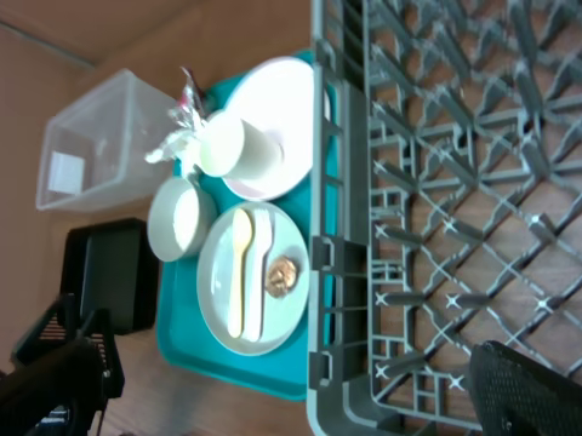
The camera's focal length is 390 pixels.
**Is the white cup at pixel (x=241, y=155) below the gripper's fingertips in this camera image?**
No.

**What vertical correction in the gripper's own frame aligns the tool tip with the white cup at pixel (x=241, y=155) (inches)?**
In the tool frame, the vertical correction needed to align with the white cup at pixel (x=241, y=155) is 1.9 in down.

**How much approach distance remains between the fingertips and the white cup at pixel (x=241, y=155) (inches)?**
Still 13.7 in.

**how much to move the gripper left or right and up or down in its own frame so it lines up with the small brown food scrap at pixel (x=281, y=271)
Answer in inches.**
The gripper should go 0.2 in to the left and 6.9 in down.

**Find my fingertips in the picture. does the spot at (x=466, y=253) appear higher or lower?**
The spot at (x=466, y=253) is higher in the picture.

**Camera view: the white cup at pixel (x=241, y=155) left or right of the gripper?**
left

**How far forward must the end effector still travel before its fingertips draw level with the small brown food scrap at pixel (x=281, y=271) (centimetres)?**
31.5 cm or so.

